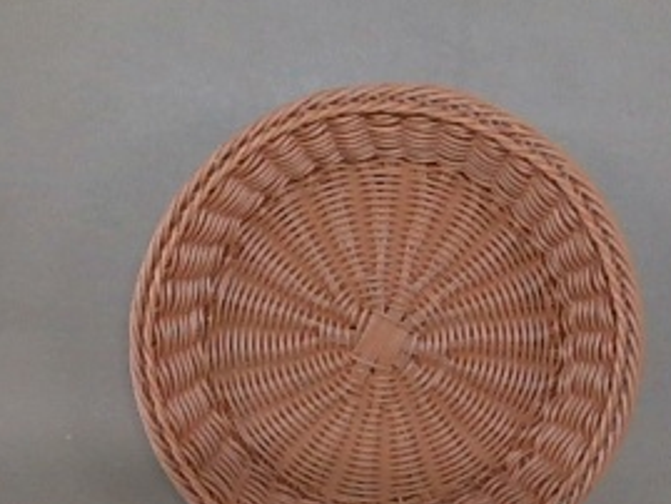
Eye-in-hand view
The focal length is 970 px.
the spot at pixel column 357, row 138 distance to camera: 575 millimetres
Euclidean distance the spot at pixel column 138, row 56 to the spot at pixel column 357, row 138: 147 millimetres
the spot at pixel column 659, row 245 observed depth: 606 millimetres
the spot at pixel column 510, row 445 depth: 590 millimetres
